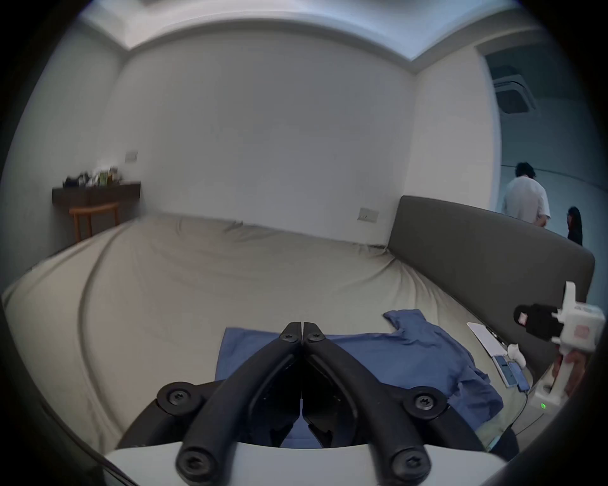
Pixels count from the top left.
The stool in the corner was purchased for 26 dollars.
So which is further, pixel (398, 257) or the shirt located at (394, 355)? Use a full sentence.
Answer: From the camera's viewpoint, the farther of pixel (398, 257) and the shirt located at (394, 355) is pixel (398, 257).
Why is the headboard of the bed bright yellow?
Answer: The headboard is not bright yellow; it is dark grey.
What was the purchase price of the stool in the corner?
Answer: 26 dollars.
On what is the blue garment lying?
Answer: On the bed.
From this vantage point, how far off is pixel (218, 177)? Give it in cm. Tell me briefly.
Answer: The camera sees pixel (218, 177) at a depth of 119.3 cm.
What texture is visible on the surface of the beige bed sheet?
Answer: The beige sheet shows wrinkles and creases.
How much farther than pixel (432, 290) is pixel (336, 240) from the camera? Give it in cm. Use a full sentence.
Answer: From the viewpoint, pixel (336, 240) is farther than pixel (432, 290) by approximately 61.9 cm.
